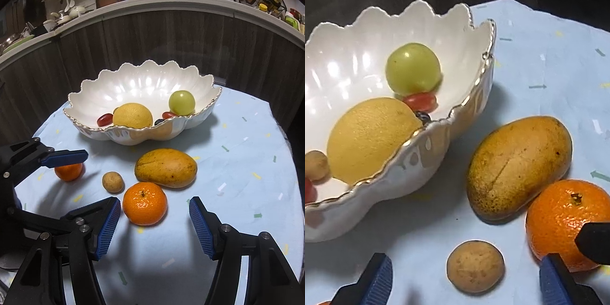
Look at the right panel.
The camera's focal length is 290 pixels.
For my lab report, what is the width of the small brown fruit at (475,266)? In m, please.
~0.027 meters.

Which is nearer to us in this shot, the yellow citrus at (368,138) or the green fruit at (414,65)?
The yellow citrus.

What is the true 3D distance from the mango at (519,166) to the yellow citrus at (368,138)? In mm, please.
~83 millimeters.

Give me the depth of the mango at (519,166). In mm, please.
~155 millimeters.

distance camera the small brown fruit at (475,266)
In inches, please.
~5.1 inches.

